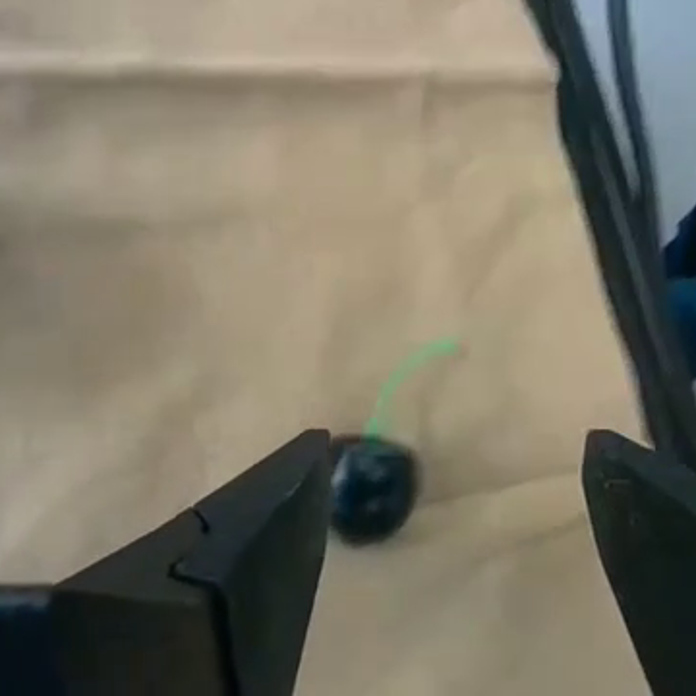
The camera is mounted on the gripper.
(1) pointing line of jaws within 1 centimeter of the small dark cherry seen at 368,490
Solution: no
(2) Estimate how much forward motion is left before the fingertips draw even with the small dark cherry seen at 368,490.
Solution: about 2.0 centimeters
